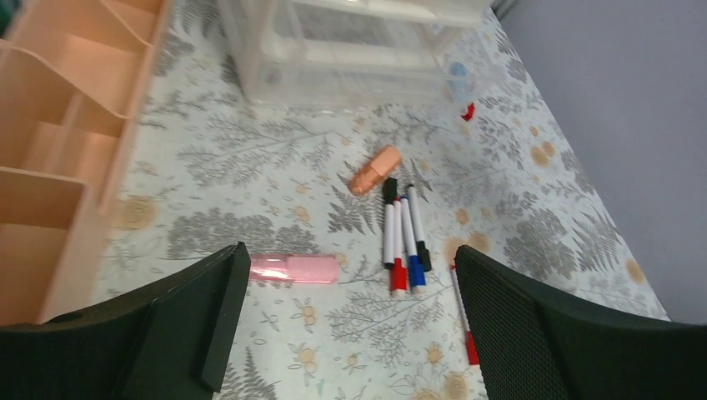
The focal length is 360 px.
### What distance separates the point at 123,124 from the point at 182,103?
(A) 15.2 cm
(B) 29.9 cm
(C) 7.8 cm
(C) 7.8 cm

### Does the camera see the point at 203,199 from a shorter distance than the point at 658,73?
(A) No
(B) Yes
(B) Yes

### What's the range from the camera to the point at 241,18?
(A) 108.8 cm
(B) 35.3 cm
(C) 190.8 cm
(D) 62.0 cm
(B) 35.3 cm

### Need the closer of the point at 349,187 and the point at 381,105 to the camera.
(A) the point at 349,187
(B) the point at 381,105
(A) the point at 349,187

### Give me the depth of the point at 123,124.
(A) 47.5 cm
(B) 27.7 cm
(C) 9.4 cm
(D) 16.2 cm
(B) 27.7 cm

